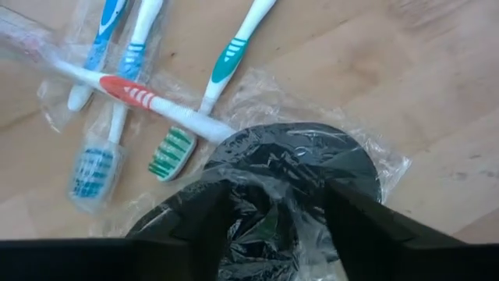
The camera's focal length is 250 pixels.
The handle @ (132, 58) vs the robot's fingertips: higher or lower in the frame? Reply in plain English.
The handle @ (132, 58) is higher in the frame.

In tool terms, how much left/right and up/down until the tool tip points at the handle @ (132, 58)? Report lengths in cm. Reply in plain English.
The move is 8.4 centimeters left and 5.1 centimeters up.

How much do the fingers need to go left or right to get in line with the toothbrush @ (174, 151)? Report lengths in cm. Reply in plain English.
5.5 centimeters left, more or less.

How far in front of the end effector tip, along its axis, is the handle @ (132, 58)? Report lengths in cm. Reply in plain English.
I'd say 6.8 centimeters.

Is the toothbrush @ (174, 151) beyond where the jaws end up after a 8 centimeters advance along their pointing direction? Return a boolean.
False

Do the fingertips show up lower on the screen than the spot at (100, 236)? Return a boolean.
False.

